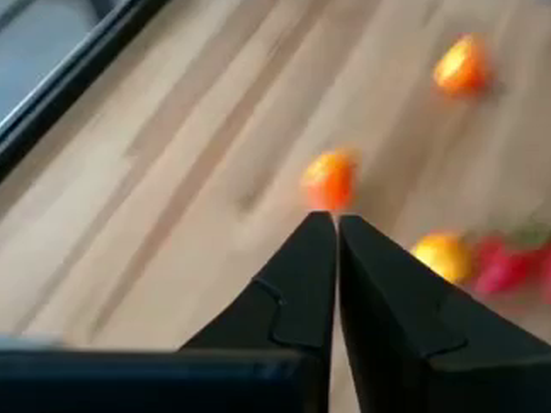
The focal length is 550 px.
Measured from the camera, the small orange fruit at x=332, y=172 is 35.6 cm away.
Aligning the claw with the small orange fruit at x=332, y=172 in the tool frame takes 2.0 cm right and 7.9 cm down.
